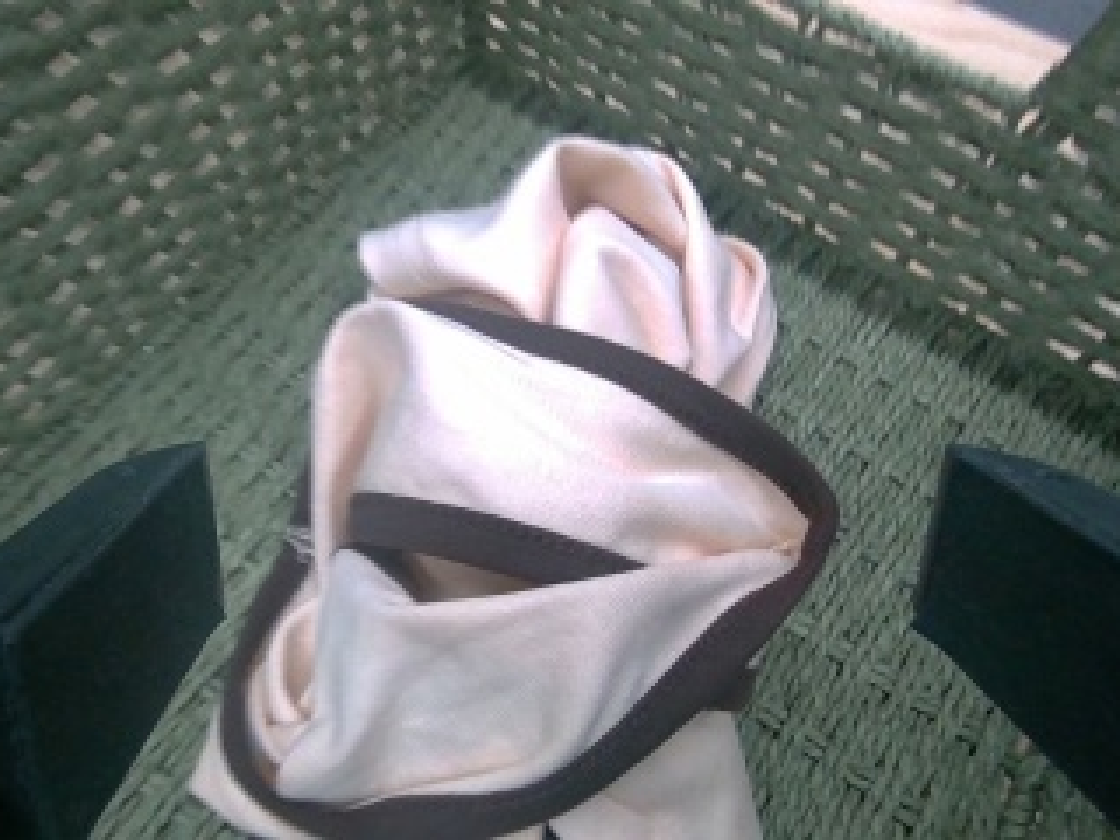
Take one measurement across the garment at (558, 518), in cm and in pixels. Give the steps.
Physical size ≈ 10.4 cm
Endpoints: (312, 458), (808, 580)
Apparent size = √((808 - 312)² + (580 - 458)²) = 511 px
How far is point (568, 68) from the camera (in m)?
0.25
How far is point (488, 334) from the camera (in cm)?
15.0
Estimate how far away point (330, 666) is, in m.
0.14
